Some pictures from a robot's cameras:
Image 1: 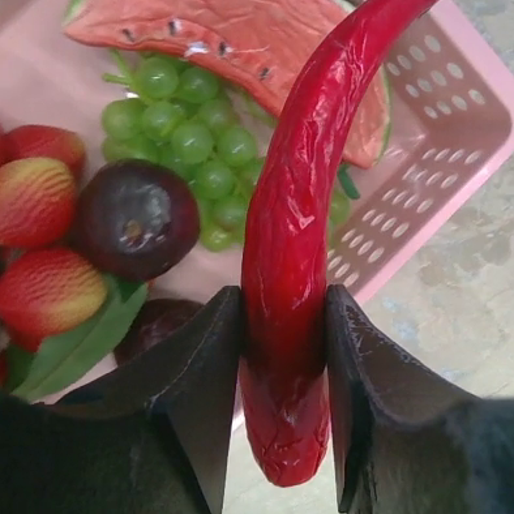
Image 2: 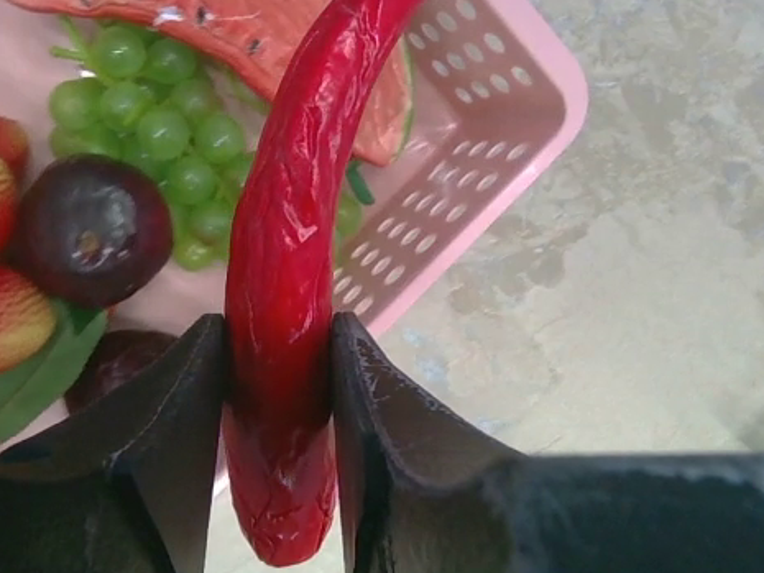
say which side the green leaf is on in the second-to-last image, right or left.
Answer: Left
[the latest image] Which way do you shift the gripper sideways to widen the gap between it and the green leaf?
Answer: Right
